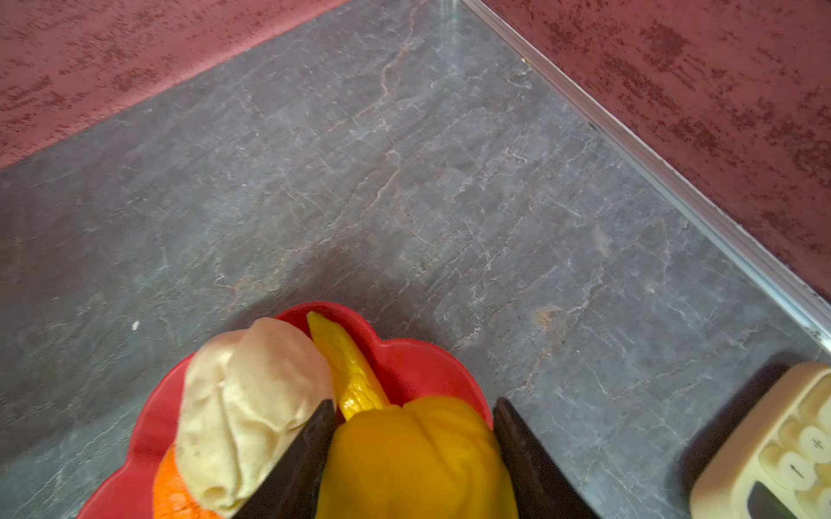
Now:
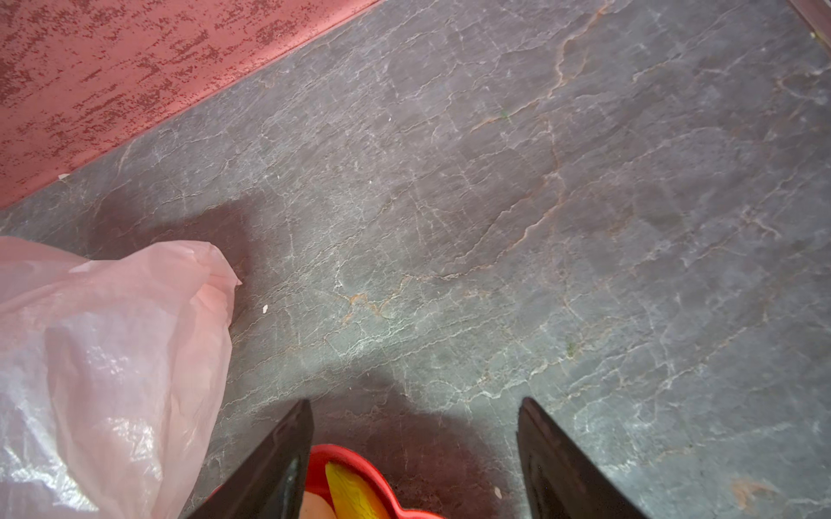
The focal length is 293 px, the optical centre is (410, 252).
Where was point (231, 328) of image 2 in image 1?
[93, 359]
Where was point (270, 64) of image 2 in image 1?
[130, 108]
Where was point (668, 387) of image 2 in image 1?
[488, 268]
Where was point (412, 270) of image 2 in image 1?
[290, 245]
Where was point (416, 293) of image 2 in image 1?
[296, 262]
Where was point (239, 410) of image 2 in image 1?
[106, 443]
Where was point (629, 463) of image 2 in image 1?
[476, 330]
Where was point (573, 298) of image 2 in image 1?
[419, 229]
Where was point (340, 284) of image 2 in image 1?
[222, 276]
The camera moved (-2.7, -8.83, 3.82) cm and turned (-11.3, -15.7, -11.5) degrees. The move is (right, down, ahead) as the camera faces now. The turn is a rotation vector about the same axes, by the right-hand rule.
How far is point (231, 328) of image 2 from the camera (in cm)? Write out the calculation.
Match in image 1: (93, 359)
Lens distortion: small
Without the rotation = (93, 359) rotated by (11.3, 15.7, 11.5) degrees = (230, 240)
Shift in y = 240 - 328 = -88 px
Pixels from centre = 240 - 252 = -12 px
Depth = (focal length * move down - pixels from centre * move ahead) / shift = (293 * (-8.83) - (-12) * 3.82) / (-88) = (-2587.19 - (-45.84)) / (-88) = -2541.35 / (-88) = 28.9 cm
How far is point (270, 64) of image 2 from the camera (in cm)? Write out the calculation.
Match in image 1: (130, 108)
Lens distortion: small, but non-square pixels can throw off triangulation
Depth ~ 35.8 cm
